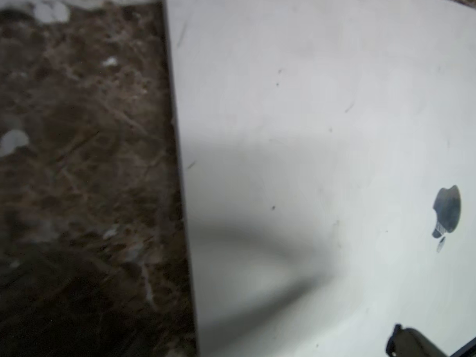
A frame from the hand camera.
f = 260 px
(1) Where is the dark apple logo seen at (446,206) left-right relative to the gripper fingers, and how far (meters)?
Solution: 0.108 m to the right
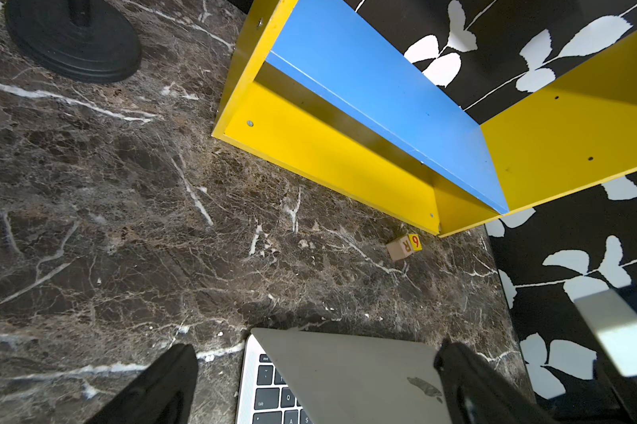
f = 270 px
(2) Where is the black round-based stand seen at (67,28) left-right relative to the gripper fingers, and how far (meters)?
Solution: 0.250 m to the left
